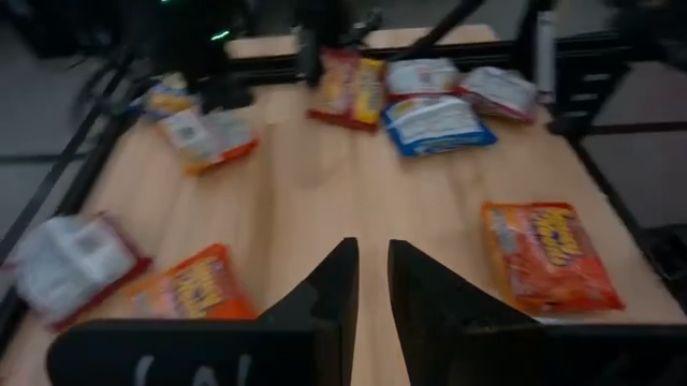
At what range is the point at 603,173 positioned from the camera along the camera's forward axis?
502 millimetres

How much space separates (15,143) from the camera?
1890 mm

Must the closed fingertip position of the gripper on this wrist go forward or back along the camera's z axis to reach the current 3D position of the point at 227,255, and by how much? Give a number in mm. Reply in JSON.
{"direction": "forward", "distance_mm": 293}

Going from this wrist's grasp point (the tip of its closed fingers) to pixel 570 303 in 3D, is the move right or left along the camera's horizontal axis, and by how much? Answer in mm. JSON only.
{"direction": "right", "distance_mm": 221}

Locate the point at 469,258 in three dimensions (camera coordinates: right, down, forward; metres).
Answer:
(0.149, 0.075, 0.419)

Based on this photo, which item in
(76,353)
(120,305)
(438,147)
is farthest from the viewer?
(438,147)

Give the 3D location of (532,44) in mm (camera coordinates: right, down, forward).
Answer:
(336, -274, 620)

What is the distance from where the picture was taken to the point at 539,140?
21.46 inches

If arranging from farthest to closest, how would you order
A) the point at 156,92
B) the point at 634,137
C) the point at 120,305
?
the point at 634,137 > the point at 156,92 > the point at 120,305

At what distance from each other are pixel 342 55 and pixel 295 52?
0.502ft

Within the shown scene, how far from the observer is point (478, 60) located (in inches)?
26.54

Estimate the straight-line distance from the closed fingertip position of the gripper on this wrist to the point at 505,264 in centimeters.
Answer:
32.0

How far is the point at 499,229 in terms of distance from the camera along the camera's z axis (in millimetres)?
406

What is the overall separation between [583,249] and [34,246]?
619 mm

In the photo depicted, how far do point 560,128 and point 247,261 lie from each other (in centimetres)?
52.2

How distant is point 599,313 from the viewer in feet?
1.227

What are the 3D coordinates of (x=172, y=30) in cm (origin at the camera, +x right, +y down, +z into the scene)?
(-18.7, -17.9, 37.1)

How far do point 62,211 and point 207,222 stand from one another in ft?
0.638

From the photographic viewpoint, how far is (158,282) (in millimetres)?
377

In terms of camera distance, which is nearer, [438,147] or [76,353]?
[76,353]

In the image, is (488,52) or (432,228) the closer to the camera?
(432,228)

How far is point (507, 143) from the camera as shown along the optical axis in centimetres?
54.5

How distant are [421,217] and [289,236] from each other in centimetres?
17.4

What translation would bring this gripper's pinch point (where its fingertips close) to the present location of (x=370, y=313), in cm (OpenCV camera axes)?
(1.7, 10.9, 27.2)

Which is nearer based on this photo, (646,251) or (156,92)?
(646,251)

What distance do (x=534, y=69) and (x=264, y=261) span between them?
57.5cm

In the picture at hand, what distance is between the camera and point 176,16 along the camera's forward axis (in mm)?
359
